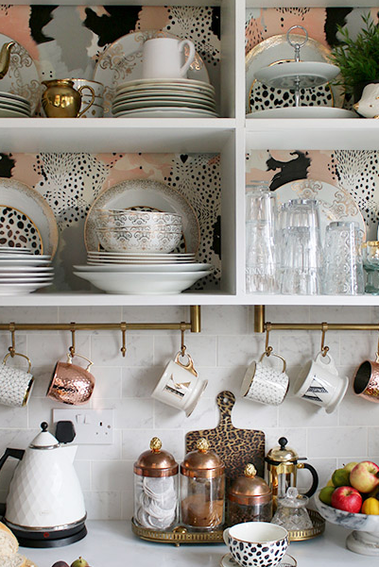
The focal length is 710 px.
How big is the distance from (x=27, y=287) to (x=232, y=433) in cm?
65

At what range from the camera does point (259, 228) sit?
5.40ft

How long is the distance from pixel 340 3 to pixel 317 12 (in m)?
0.07

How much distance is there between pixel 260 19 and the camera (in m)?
1.86

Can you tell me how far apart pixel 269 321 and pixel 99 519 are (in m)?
0.68

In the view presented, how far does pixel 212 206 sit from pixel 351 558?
921mm

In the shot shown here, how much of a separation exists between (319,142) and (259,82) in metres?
0.24

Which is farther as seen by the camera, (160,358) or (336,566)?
(160,358)

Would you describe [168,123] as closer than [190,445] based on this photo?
Yes

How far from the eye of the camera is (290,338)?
1847 mm

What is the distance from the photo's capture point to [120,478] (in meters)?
1.83

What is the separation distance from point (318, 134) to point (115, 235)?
0.51 m

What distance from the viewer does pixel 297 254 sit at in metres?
1.63

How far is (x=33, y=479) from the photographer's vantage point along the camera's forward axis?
1610mm

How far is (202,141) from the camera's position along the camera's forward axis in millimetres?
1672

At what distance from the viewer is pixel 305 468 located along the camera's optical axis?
1.80 meters

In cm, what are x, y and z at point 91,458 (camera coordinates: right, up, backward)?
(-26, -46, -183)

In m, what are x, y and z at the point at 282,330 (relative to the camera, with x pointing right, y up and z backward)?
(0.24, -0.12, -1.84)

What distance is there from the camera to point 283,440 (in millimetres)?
1711

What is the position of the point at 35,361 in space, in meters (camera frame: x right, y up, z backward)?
(-0.40, -0.20, -1.84)
